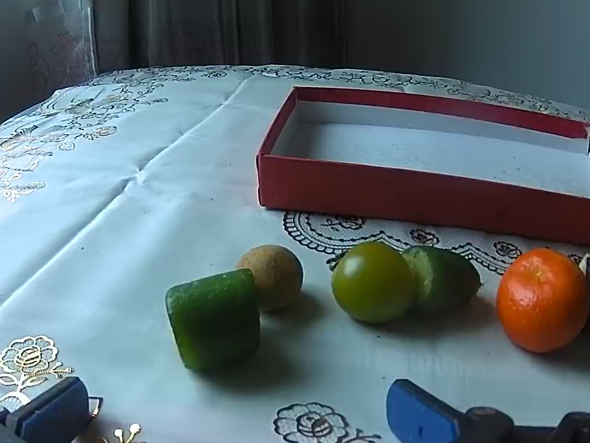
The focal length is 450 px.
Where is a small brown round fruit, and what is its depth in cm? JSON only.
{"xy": [276, 269], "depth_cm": 18.9}
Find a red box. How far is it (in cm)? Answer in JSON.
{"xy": [397, 135], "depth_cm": 37.3}
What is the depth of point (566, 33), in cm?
79.4
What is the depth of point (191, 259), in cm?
23.3
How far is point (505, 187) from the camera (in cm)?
22.0
